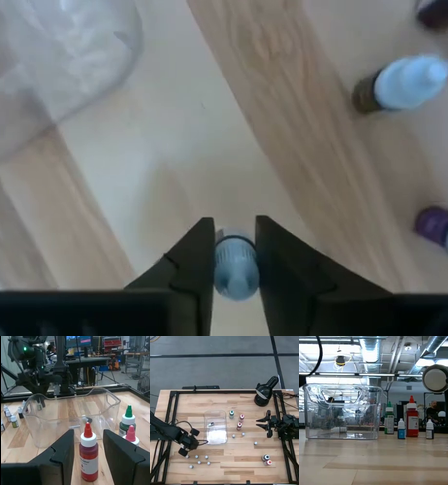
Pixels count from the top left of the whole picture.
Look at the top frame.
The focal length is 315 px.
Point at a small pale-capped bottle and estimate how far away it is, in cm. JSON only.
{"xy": [236, 272], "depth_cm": 8.6}
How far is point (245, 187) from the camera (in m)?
0.157
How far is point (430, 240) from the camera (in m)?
0.140
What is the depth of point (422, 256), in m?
0.151
